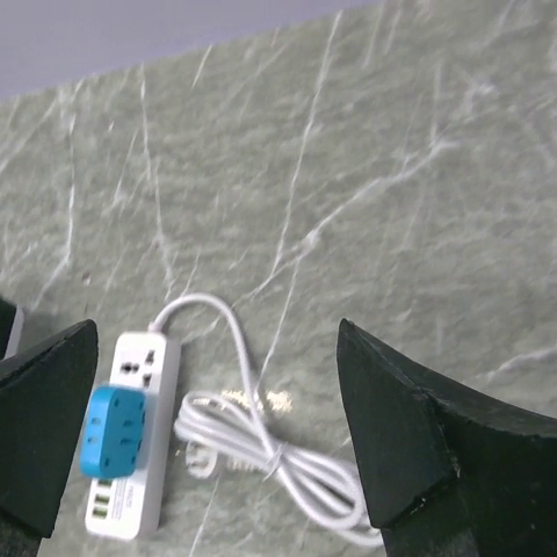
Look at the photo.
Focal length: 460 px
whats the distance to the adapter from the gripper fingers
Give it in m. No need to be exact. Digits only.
0.21
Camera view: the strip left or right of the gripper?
left
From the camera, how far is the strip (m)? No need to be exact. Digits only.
0.35
